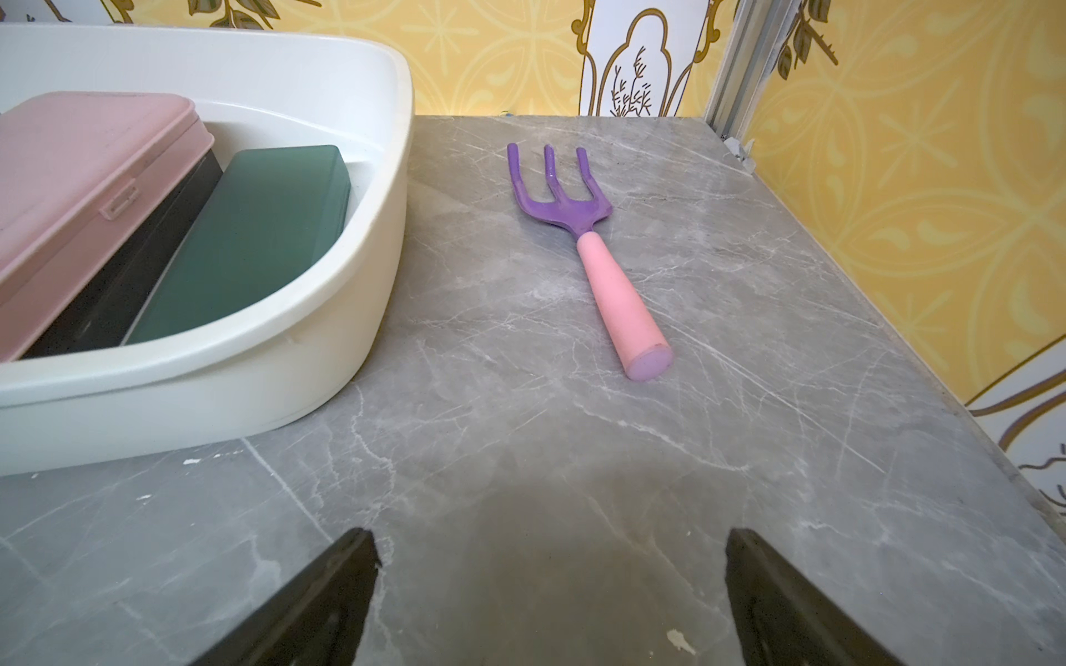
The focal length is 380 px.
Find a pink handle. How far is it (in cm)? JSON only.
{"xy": [642, 348], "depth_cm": 19.1}
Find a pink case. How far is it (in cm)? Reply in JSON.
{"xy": [97, 154], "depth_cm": 19.7}
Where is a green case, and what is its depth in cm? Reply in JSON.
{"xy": [268, 225], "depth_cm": 21.7}
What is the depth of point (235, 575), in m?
0.140
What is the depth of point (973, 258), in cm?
25.3
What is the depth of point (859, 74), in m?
0.320
